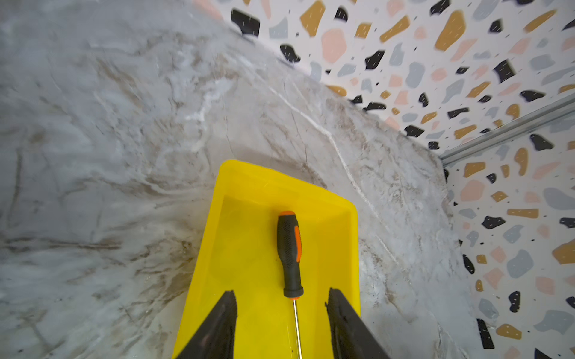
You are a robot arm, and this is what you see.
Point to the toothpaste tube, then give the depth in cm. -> I can't spot any toothpaste tube.
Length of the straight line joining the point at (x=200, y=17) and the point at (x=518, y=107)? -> Around 71.1 cm, point to point.
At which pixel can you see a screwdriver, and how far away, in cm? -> (x=289, y=254), 24.9 cm
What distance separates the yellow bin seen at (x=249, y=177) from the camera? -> About 22.6 cm from the camera.
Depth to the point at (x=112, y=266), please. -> The camera is 19.6 cm from the point at (x=112, y=266).
